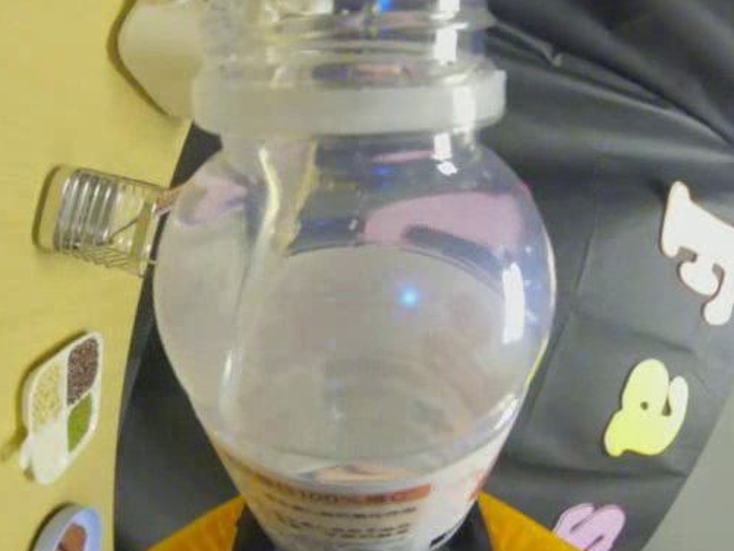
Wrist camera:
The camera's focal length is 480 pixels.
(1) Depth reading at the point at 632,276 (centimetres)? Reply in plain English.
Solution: Its depth is about 88.5 cm.
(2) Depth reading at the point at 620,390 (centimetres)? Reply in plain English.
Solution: Its depth is about 86.3 cm.
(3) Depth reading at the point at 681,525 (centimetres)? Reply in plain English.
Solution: Its depth is about 93.3 cm.
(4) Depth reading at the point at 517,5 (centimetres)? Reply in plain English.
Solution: Its depth is about 78.7 cm.
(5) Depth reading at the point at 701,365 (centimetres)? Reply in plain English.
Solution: Its depth is about 90.9 cm.
